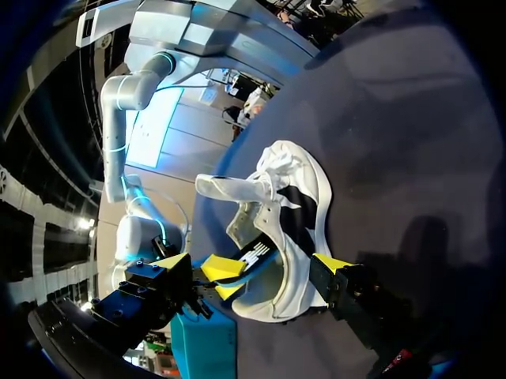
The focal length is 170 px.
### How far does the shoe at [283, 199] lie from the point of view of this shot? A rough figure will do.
20cm

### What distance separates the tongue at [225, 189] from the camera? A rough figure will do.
17cm

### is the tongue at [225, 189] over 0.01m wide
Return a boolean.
True

